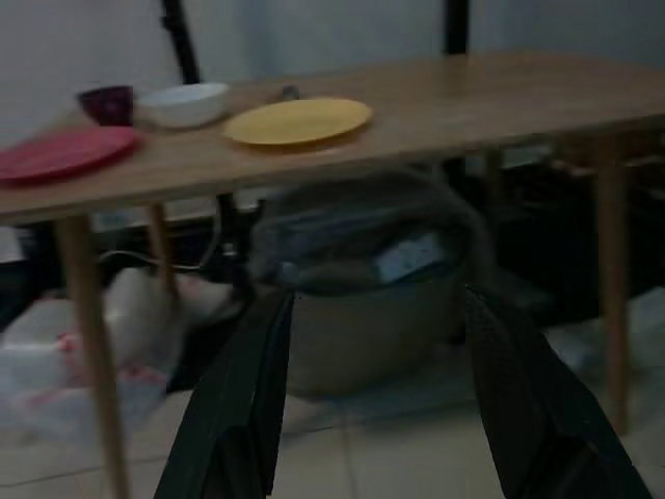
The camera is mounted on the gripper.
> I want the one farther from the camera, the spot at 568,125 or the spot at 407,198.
The spot at 407,198
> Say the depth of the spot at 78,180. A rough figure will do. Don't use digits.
Five hundred forty-one millimetres
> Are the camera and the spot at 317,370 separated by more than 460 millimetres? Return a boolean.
True
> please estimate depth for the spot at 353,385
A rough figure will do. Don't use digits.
Nine hundred thirty-five millimetres
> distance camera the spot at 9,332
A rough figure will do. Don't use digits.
Nine hundred fifty millimetres
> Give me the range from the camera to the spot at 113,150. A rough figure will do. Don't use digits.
Five hundred ninety-one millimetres
